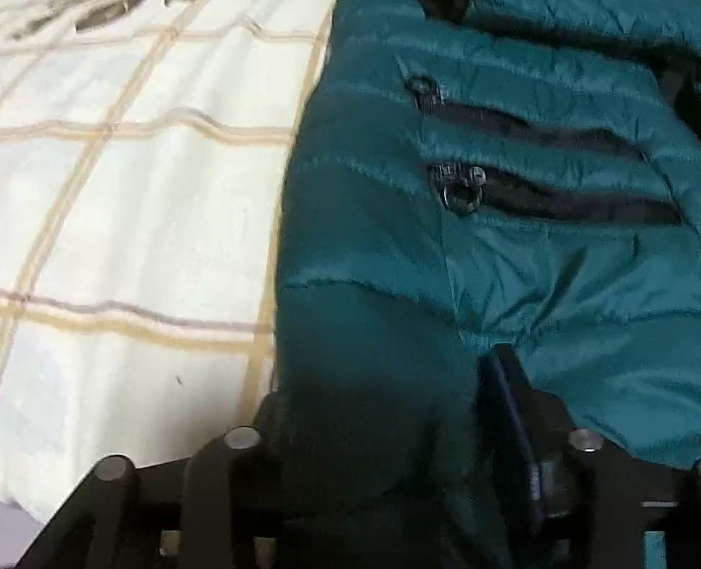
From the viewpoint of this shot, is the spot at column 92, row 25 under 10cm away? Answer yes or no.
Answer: No
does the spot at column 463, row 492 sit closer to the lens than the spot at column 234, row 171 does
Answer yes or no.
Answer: Yes
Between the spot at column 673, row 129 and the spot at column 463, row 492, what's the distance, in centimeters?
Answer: Around 21.2cm
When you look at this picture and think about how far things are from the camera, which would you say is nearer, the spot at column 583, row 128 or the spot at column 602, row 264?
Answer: The spot at column 602, row 264
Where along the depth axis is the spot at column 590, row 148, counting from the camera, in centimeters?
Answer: Around 16.2cm
